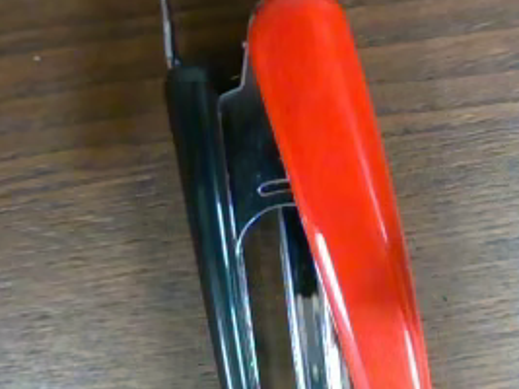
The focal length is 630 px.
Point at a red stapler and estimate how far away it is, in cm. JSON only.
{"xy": [275, 137], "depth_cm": 9.9}
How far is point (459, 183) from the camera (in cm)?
12.5
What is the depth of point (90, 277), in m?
0.13
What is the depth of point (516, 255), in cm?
13.0
